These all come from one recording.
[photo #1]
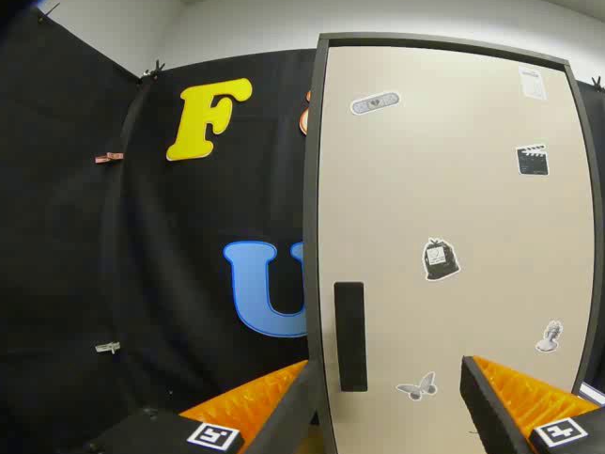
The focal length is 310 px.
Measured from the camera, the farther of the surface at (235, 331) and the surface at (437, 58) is the surface at (235, 331).
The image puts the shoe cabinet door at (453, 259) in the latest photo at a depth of 30.8 cm.
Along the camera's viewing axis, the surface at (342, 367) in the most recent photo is 32.7 cm out.
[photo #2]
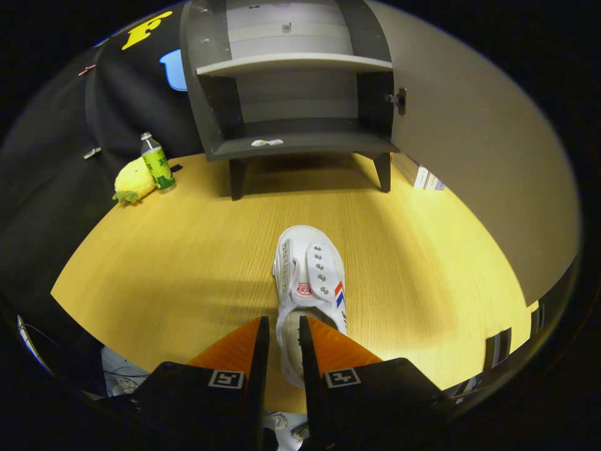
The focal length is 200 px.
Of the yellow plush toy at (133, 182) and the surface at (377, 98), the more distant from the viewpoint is the yellow plush toy at (133, 182).
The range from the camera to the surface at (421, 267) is 27.7 cm.
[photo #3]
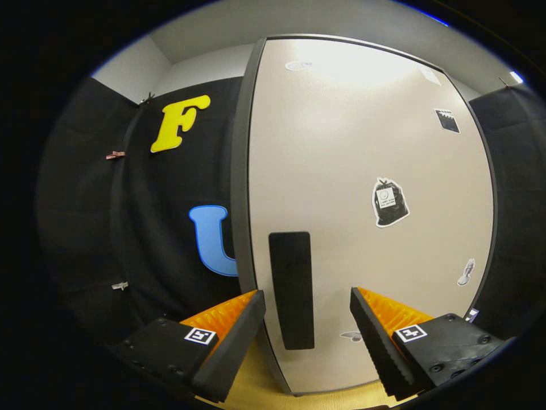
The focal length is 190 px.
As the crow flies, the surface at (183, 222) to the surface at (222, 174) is 26.1 cm.
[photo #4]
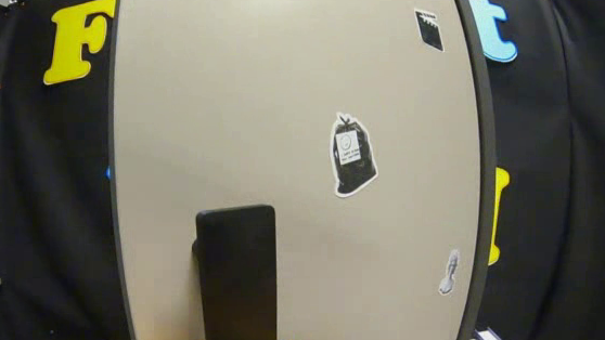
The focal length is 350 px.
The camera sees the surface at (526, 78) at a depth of 85.7 cm.
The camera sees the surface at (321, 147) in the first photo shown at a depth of 34.6 cm.
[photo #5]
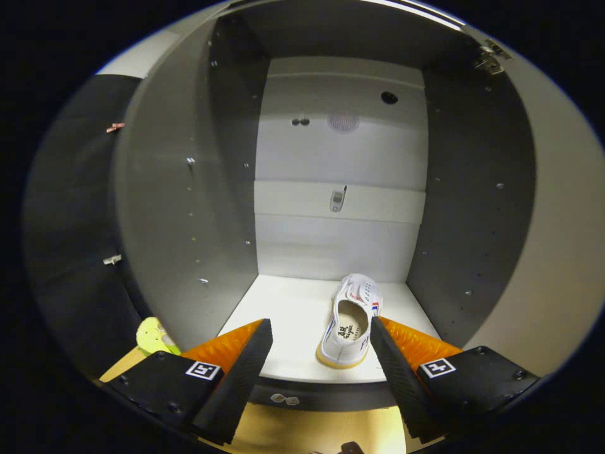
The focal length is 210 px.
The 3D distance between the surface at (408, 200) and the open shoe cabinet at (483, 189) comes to 18.4 cm.
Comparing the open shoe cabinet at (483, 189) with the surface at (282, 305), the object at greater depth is the surface at (282, 305).
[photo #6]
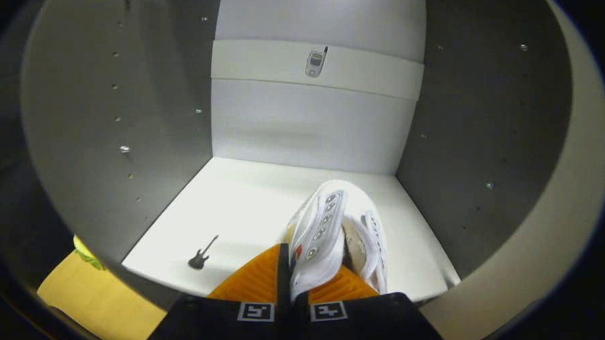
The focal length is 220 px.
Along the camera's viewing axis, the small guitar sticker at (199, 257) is 17.8 cm out.
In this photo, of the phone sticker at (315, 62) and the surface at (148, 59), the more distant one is the phone sticker at (315, 62).
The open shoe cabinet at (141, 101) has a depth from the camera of 16.1 cm.
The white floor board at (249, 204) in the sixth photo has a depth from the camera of 27.1 cm.
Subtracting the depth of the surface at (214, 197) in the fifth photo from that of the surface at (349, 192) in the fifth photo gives 12.1 cm.
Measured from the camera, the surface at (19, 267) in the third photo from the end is 75.1 cm away.
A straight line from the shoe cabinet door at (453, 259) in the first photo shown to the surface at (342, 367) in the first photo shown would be 19.7 cm long.
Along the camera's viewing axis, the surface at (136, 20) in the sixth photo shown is 10.6 cm out.
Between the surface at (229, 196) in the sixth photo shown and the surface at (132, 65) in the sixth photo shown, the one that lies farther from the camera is the surface at (229, 196) in the sixth photo shown.
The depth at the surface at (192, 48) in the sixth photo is 22.4 cm.
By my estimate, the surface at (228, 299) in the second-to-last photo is 30.1 cm from the camera.
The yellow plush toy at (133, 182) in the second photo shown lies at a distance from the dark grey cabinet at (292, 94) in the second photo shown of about 52.7 cm.
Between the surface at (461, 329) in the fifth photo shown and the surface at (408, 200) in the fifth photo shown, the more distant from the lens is the surface at (408, 200) in the fifth photo shown.
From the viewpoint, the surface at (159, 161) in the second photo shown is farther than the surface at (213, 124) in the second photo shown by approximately 10.3 cm.
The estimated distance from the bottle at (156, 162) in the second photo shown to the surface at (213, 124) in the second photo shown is 23.0 cm.
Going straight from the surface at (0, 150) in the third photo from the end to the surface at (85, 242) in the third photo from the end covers 43.8 cm.
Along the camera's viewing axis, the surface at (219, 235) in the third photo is 65.5 cm out.
